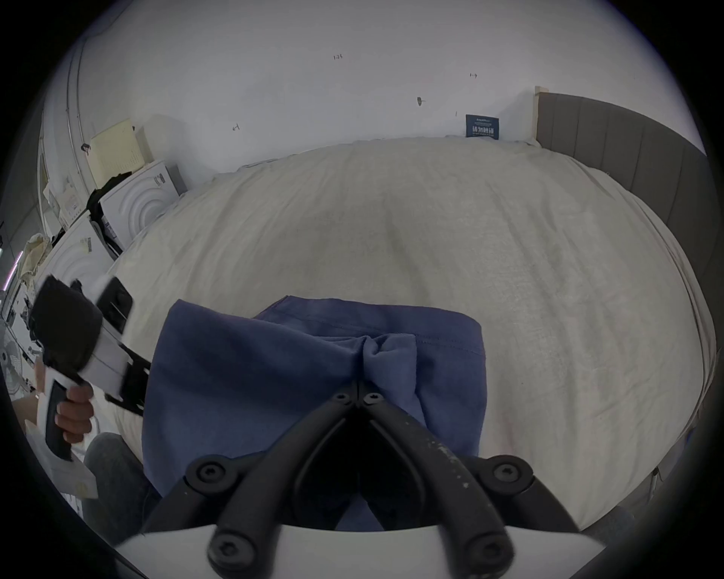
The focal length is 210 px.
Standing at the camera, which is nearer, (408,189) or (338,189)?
(408,189)

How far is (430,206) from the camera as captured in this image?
25.9cm

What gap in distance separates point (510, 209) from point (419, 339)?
0.248 metres

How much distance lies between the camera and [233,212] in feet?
1.223

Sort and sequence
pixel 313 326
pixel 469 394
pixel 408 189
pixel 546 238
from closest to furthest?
pixel 469 394 < pixel 313 326 < pixel 546 238 < pixel 408 189

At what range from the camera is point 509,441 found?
0.281 feet

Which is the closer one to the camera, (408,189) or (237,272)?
(237,272)

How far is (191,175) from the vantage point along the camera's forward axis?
1048mm

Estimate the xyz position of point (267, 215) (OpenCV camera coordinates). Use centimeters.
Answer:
(-15.8, -12.5, 32.3)

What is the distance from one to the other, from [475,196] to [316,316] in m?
0.275

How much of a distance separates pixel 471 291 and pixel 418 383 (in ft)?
0.309

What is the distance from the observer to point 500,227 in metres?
0.213

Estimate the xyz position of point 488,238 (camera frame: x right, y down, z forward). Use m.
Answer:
(0.137, -0.056, 0.203)

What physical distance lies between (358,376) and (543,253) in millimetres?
226

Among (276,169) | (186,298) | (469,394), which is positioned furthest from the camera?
(276,169)

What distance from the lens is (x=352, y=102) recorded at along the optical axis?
751mm

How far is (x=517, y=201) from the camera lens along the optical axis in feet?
0.812

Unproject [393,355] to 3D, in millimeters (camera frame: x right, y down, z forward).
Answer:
(17, 35, 109)

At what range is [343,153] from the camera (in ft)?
1.965

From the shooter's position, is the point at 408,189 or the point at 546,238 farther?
the point at 408,189

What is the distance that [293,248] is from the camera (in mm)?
242

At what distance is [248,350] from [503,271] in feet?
0.716

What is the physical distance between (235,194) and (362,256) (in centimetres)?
50.4
